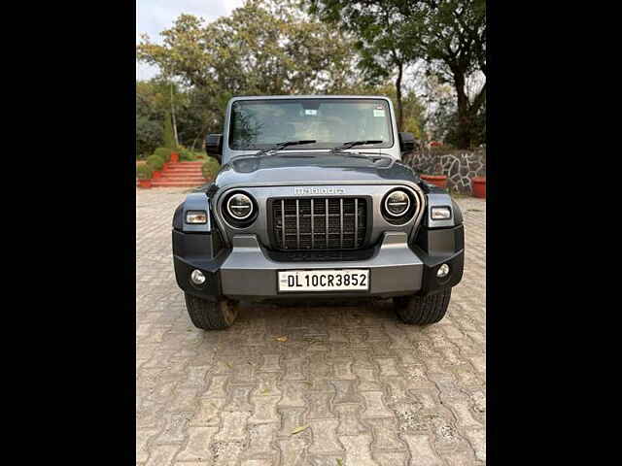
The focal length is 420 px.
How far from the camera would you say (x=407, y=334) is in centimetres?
317

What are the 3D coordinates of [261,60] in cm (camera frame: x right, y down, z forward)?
(-242, -849, 2048)

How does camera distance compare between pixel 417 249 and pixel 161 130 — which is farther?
pixel 161 130

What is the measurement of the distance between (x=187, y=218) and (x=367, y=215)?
110 centimetres

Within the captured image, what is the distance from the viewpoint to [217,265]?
2461 millimetres

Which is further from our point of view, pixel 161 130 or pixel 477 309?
pixel 161 130

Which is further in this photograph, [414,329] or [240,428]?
[414,329]

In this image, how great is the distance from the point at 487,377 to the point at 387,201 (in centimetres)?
150

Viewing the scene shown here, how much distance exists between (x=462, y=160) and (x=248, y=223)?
454 inches

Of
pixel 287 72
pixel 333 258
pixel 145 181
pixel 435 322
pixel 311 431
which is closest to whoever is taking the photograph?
pixel 311 431

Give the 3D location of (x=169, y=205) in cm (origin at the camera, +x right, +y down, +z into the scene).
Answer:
(-388, -76, 1142)

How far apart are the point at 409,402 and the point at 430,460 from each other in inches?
17.6

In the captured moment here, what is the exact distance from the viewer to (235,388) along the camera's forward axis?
2.50 metres

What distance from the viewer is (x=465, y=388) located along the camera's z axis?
8.13ft

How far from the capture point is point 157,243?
6.73m

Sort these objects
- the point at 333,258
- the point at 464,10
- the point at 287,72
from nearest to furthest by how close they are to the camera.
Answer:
the point at 333,258 < the point at 464,10 < the point at 287,72

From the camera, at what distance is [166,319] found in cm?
357

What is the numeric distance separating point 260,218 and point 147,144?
21.3m

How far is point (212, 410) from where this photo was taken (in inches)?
90.5

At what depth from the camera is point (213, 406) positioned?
233 cm

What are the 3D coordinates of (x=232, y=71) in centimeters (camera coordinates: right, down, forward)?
(-393, -813, 2092)

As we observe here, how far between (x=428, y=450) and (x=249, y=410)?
3.13ft

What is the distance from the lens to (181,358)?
288cm
